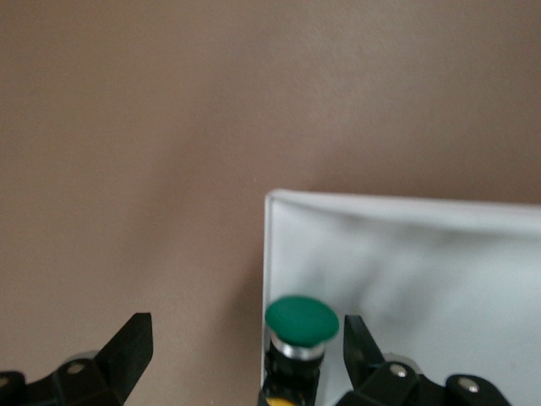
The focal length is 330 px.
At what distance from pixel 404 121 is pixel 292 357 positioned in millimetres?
172

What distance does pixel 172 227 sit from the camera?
0.279 m

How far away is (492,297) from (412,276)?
4.9 centimetres

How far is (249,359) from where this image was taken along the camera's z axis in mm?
275

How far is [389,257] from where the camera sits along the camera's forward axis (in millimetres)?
208

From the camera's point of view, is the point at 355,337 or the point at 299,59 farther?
the point at 299,59

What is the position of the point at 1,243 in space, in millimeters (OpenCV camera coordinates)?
(-271, 39, 324)

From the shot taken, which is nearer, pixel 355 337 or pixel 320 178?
pixel 355 337

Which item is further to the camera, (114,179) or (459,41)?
(114,179)

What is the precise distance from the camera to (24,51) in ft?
0.932

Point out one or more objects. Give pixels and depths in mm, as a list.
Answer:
- button [302,325]: 161 mm

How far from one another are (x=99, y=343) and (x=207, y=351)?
113mm

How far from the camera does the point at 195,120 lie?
26.1 centimetres

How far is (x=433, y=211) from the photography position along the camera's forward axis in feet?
0.666

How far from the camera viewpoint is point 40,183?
301 millimetres

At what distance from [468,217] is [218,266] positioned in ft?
0.609

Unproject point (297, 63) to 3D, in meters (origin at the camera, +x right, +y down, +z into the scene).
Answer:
(0.018, -0.102, 0.238)

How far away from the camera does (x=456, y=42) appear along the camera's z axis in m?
0.214
